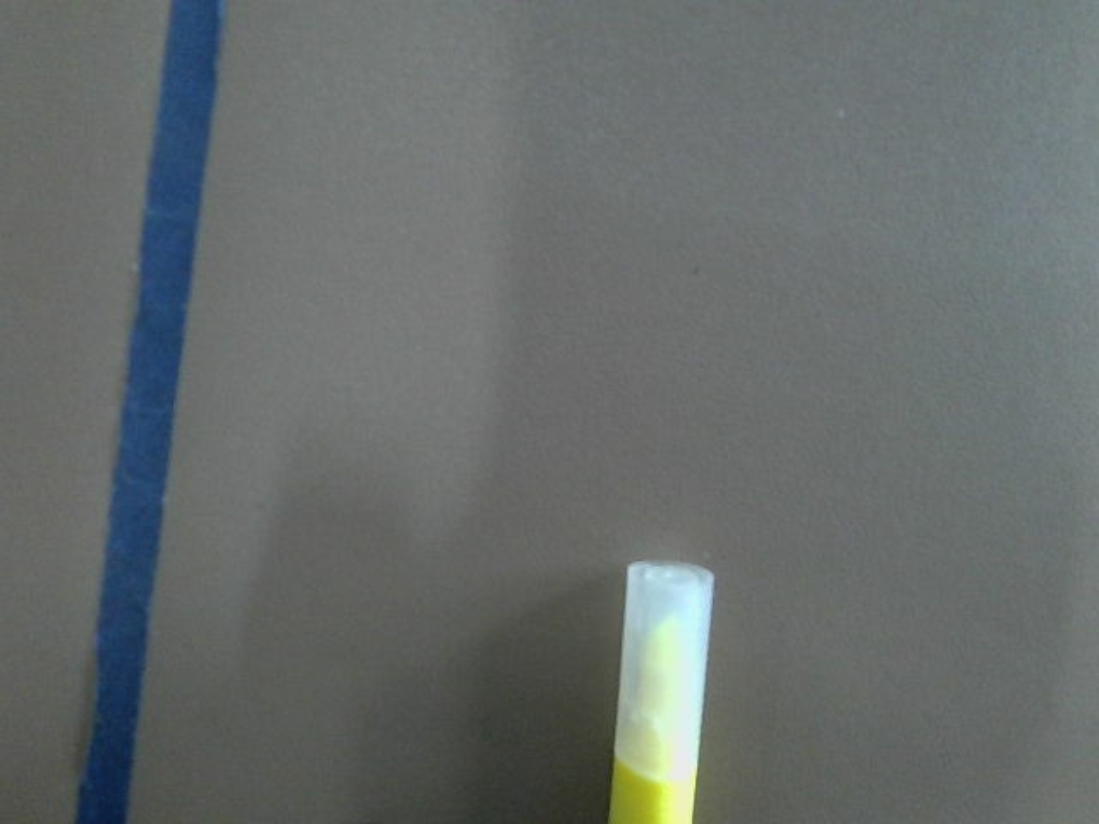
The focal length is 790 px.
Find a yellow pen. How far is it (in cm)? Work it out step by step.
Position in the image: (670, 596)
Edges: (620, 691), (702, 697)
Size in pixels = sqrt((702 - 620)**2 + (697 - 691)**2) = 82 px
Real size ~ 1.5 cm
Depth = focal length * real size / size in pixels = 790 * 1.5 / 82 = 14.5 cm
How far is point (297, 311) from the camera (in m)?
0.148
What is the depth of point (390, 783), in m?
0.156
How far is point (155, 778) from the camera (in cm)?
15.6
